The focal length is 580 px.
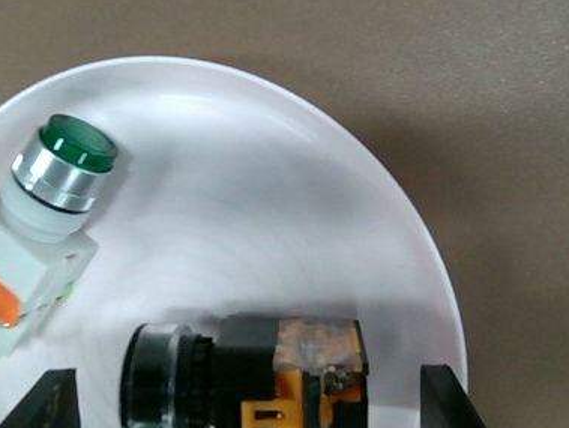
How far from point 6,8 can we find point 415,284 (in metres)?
0.168

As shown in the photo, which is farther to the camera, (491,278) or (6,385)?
(6,385)

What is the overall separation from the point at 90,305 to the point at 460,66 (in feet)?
0.488

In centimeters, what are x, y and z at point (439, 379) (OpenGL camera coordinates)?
(3.7, -3.9, -14.2)

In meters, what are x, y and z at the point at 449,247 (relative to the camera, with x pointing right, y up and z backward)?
(0.051, -0.010, -0.182)

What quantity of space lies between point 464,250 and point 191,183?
9.0 cm

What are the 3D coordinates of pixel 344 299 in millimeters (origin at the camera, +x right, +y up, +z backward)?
(19, -27, -188)

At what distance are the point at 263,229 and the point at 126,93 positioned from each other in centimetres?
6.2

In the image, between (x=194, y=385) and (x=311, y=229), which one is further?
(x=311, y=229)

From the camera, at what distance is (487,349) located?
18.4 cm

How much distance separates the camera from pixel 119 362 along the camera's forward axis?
21.1 centimetres

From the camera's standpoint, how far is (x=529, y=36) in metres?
0.165

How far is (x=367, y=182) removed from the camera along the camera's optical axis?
175 mm

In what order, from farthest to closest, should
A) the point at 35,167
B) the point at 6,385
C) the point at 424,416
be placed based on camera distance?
the point at 6,385 → the point at 35,167 → the point at 424,416

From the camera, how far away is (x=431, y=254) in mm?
170

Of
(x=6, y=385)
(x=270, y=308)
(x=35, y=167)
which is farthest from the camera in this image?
(x=6, y=385)

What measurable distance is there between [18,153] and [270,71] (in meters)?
0.083

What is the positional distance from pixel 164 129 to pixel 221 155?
0.021 meters

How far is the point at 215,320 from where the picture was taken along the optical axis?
0.658 ft

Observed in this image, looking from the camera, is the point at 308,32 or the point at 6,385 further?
the point at 6,385

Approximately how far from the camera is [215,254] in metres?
0.196

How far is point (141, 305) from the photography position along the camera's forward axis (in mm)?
205

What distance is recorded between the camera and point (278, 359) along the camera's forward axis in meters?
0.163
